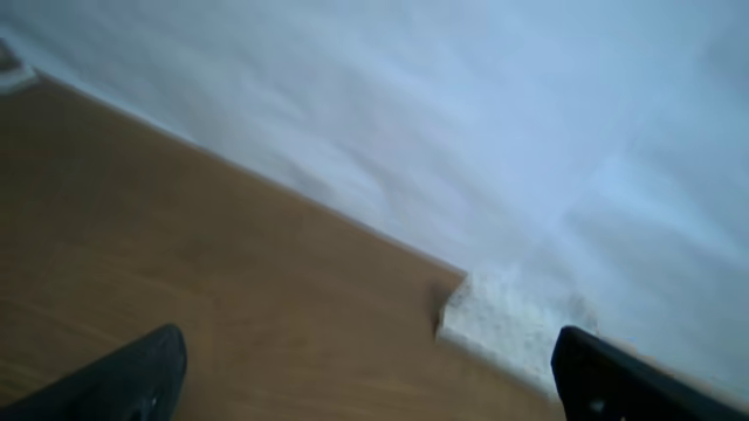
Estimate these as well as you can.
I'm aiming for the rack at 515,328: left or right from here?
Right for the rack at 515,328.

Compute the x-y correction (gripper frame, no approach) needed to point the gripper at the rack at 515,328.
Shift 17.0 centimeters right and 25.3 centimeters down.

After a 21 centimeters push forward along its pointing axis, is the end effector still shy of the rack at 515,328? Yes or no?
yes

